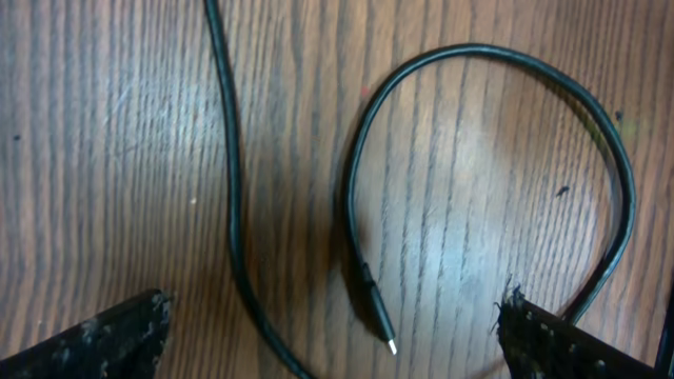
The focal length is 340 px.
how far between the spot at <255, 74> and the spot at <455, 302>
I need it in mm. Digits only.
Answer: 123
distance camera the spot at <255, 74>
I need it in mm. Digits only.
Answer: 121
Give me the range from the camera to the spot at <450, 350>. I need it in mm. Digits only.
Answer: 149
I want to know how far the spot at <278, 67> is from the camera. I need it in mm. Digits only.
Answer: 123
Quick one: the spot at <47, 297> nearer the lens than the spot at <455, 302>? Write 1 for yes and 0 for no.
Answer: 1
Please tell me the depth of the spot at <323, 333> as seen from the camera. I need it in mm. Digits only.
Answer: 137
how far away is the spot at <240, 257> from the camera in this shot
I need it in mm. Digits only.
Answer: 127
